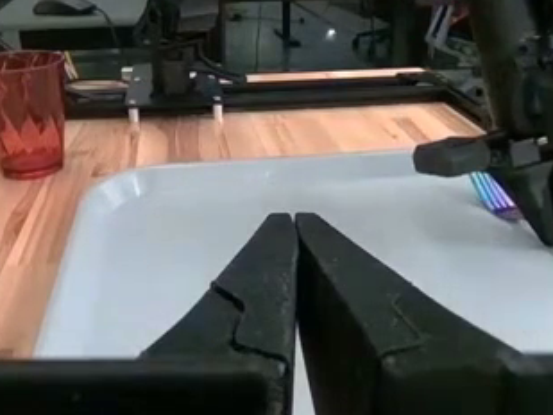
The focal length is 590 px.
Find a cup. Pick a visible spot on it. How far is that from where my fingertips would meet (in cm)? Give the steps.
Where the fingertips would meet: pixel (295, 238), depth ~ 10.9 cm
Cup: pixel (20, 76), depth ~ 52.0 cm
Forward = object depth - fingertip depth = 52.0 - 10.9 = 41.1 cm
Right of the fingertips ~ -20.5 cm
Down from the fingertips ~ -7.5 cm
Straight-line distance = sqrt(forward**2 + right**2 + down**2) = sqrt(41.1**2 + (-20.5)**2 + (-7.5)**2) = 46.5 cm
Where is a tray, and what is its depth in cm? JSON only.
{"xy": [170, 217], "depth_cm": 48.8}
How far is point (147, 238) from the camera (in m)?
0.457
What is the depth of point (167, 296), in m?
0.389
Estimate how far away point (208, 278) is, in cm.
40.9
